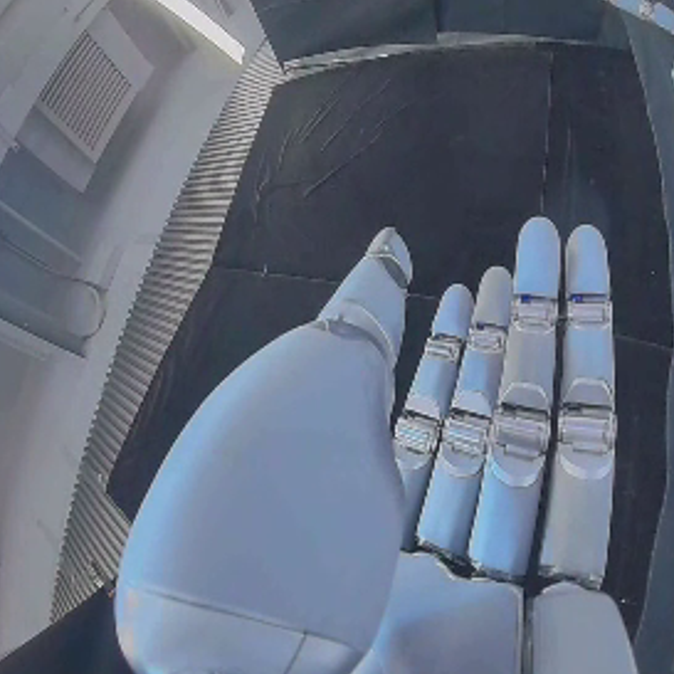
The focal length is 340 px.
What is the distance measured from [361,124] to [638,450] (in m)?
1.037

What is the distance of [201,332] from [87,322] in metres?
0.849

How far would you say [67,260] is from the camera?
138.7 cm

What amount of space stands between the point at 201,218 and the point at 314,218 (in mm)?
567

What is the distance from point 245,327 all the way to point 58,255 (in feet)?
4.197

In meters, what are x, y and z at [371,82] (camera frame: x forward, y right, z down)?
(1.056, 0.118, -0.723)

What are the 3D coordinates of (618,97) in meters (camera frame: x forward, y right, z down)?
(0.659, 0.795, -0.561)

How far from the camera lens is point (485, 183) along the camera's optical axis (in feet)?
2.500

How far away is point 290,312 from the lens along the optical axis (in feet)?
2.971

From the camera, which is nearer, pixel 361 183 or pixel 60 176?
pixel 361 183

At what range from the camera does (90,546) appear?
1.010 metres

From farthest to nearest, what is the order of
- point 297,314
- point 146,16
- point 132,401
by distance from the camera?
1. point 146,16
2. point 132,401
3. point 297,314

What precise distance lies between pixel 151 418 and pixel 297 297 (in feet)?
1.983

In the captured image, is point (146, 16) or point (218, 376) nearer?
point (218, 376)

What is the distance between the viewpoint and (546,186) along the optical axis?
688 millimetres

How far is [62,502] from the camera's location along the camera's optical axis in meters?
1.154

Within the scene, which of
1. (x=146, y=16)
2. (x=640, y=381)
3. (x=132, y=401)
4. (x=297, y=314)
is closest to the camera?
(x=640, y=381)

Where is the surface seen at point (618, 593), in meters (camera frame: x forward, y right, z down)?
(0.421, 0.535, 0.386)

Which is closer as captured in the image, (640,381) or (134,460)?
(640,381)

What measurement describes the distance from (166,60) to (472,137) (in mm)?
2001

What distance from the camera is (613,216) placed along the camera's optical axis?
59.6cm

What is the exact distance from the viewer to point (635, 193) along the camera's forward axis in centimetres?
58.1

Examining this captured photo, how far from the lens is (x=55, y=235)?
53.48 inches
